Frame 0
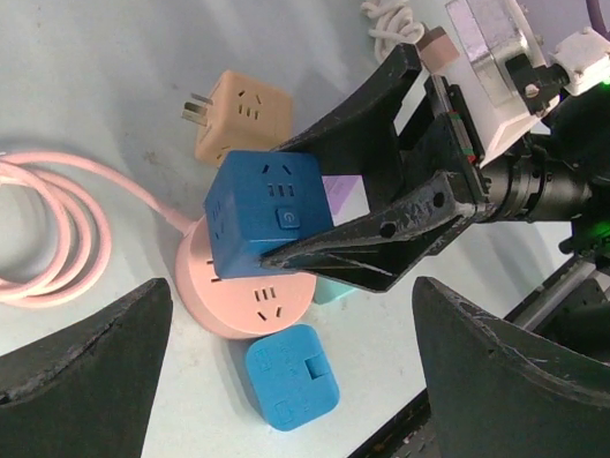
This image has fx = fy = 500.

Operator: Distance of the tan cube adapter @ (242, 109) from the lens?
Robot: 35.7 cm
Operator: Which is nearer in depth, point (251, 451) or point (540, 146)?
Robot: Point (540, 146)
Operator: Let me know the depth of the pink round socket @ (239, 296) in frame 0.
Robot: 33.8 cm
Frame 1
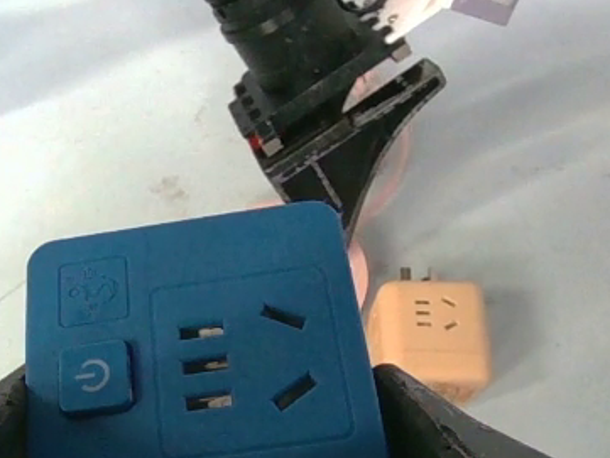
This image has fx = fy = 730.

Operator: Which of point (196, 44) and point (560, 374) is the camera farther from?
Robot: Point (196, 44)
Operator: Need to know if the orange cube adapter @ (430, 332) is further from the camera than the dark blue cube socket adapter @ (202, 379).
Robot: Yes
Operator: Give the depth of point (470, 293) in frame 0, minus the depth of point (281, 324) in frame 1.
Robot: 38.2 cm
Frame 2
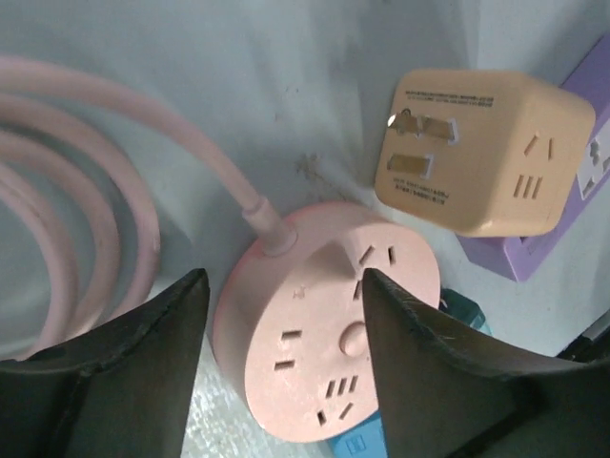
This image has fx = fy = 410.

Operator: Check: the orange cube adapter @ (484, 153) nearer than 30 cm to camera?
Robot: Yes
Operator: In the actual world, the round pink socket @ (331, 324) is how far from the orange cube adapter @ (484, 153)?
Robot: 8.2 cm
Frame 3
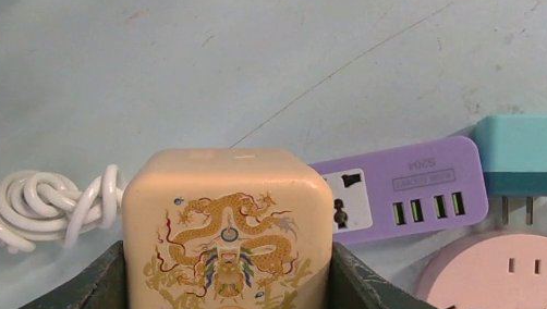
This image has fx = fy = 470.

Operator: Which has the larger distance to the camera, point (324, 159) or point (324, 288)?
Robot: Point (324, 159)
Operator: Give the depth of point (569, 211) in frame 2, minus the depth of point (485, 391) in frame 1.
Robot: -20.9 cm
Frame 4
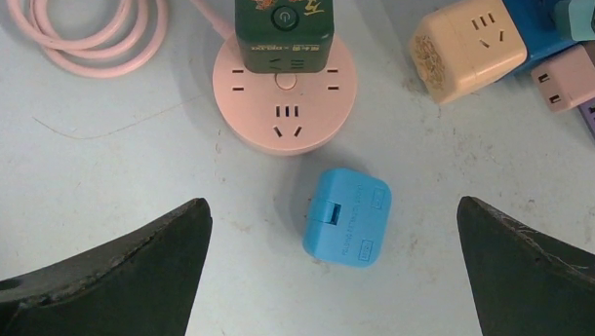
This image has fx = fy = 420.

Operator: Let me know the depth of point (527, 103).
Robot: 33.2 cm
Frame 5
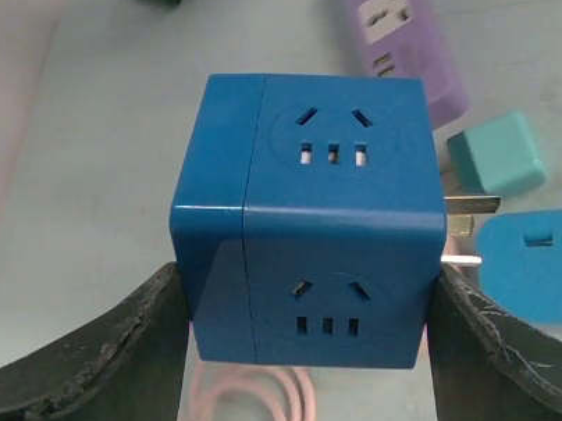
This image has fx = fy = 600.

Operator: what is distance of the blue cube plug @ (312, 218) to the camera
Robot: 12.4 cm
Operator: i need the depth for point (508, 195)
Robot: 32.6 cm
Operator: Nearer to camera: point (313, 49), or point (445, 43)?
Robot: Point (445, 43)
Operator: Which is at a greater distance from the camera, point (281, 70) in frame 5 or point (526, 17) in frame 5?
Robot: Point (281, 70) in frame 5
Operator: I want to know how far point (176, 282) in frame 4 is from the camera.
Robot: 12.2 cm
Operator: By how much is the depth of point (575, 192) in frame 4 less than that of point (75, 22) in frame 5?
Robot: 37.5 cm
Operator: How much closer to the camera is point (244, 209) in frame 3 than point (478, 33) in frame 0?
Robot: 9.3 cm
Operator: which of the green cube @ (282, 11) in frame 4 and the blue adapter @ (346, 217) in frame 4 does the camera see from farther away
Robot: The blue adapter
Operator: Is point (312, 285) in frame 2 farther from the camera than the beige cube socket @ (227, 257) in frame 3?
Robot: Yes
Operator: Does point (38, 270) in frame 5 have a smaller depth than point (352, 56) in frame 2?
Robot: No
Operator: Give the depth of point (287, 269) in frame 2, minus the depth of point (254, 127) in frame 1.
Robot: -24.9 cm
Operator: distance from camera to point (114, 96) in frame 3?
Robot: 31.9 cm
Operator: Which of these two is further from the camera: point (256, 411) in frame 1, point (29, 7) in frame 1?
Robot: Point (29, 7) in frame 1
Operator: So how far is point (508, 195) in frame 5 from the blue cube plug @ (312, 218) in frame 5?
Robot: 23.6 cm
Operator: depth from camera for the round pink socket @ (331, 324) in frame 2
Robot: 15.7 cm
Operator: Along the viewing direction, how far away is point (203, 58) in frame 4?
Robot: 32.4 cm
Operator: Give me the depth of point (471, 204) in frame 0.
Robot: 22.8 cm
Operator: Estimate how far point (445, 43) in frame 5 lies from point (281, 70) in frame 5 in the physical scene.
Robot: 13.9 cm
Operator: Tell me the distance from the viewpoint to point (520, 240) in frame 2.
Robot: 21.3 cm
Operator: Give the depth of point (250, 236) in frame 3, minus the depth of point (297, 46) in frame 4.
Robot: -12.4 cm
